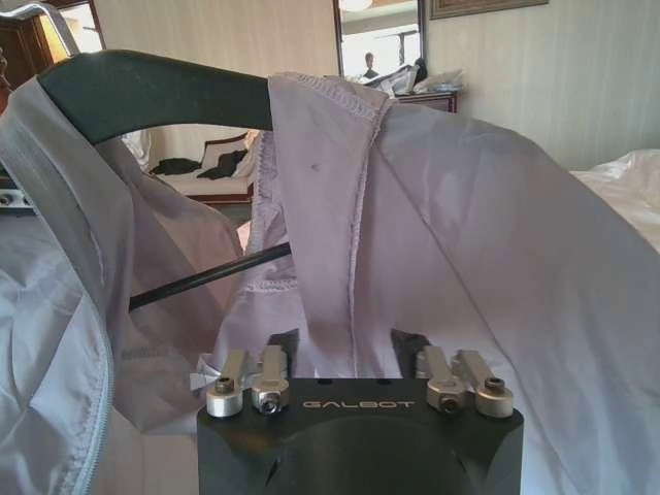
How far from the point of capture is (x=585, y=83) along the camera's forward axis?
116.77 inches

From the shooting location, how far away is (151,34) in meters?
3.820

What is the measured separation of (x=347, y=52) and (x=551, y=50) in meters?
1.550

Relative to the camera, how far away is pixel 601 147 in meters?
3.087

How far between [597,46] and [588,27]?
0.154 metres

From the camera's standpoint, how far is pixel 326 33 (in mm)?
3365

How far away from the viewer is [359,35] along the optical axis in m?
3.267

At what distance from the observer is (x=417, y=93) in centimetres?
293.2

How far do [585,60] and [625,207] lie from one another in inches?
102.44

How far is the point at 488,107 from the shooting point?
3221 mm

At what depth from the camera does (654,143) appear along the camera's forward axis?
9.683 feet

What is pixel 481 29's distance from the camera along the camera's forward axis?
9.951 feet

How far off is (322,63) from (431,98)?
1.136 meters

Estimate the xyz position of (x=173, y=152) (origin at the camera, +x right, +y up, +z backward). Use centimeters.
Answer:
(-159.6, 103.8, -423.8)

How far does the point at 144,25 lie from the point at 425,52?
2654 mm

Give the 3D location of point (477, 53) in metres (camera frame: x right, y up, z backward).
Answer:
(1.185, 1.531, -3.099)

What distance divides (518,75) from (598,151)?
85.9 centimetres

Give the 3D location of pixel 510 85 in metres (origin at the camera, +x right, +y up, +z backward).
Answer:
(1.448, 1.290, -3.115)
